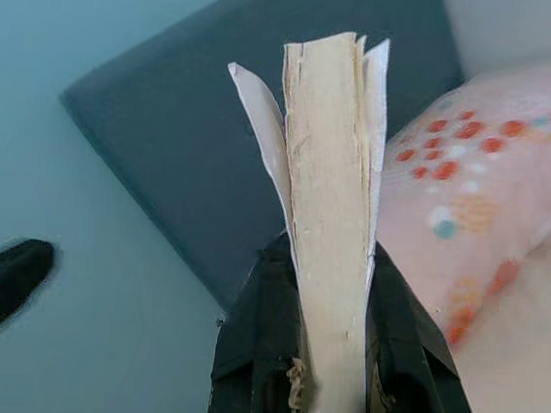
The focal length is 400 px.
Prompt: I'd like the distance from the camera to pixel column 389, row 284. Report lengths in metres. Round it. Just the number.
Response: 0.08

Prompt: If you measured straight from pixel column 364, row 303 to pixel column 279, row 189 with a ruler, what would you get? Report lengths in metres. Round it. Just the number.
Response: 0.03

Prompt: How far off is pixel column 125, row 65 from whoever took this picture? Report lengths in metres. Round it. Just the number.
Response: 0.59

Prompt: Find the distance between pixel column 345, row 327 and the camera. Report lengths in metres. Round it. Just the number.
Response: 0.07

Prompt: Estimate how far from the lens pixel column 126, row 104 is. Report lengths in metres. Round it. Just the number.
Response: 0.59

